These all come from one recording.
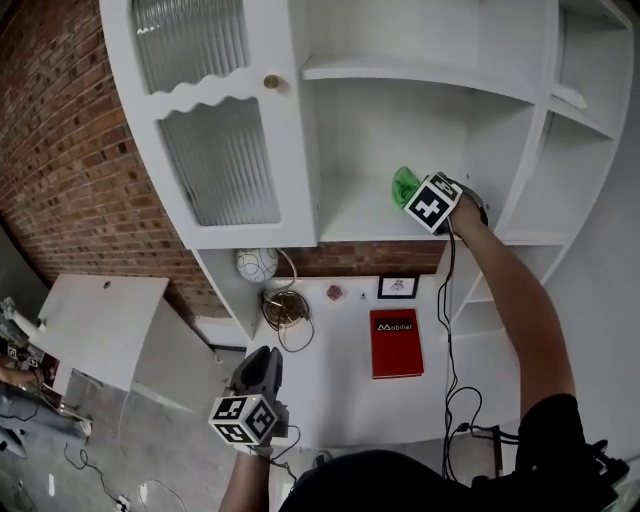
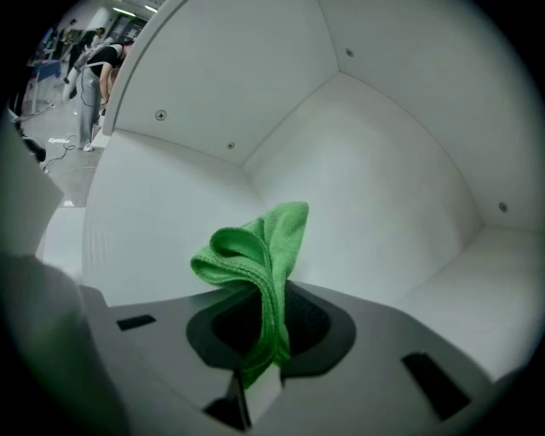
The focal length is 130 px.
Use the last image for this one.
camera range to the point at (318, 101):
186 millimeters.
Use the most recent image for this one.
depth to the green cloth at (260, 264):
95 millimeters.
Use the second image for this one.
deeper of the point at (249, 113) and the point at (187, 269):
The point at (249, 113).
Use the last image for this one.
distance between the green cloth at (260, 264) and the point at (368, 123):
251 millimeters.
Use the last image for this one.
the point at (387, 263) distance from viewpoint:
148 millimeters.
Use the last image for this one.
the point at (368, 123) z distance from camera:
151 millimeters.
